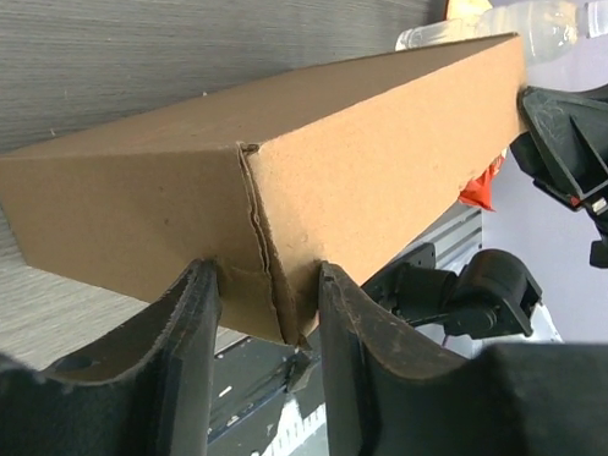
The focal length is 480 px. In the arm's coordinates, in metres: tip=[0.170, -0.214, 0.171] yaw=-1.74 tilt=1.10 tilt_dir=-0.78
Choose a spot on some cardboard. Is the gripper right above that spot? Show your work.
Cardboard: pixel (278, 175)
Spot straight below the gripper: (266, 274)
Error right in the picture ~ -0.011 m (as if seen from straight overhead; perspective puts the point's pixel right of the landing spot)
Error up in the picture ~ 0.031 m
Picture right, in the arm's axes = (cos(yaw), sin(yaw)) = (cos(-1.74), sin(-1.74)) = (-0.168, -0.986)
Picture up, in the arm's axes = (-sin(yaw), cos(yaw)) = (0.986, -0.168)
Move = error right * picture right + error up * picture up = -0.011 * (-0.168, -0.986) + 0.031 * (0.986, -0.168) = (0.032, 0.006) m
Goal = tip + move = (0.170, -0.214) + (0.032, 0.006) = (0.202, -0.208) m
Length of the move = sqrt(0.032**2 + 0.006**2) = 0.033 m
Lined up (within 0.02 m)? 0.033 >= 0.02, so no
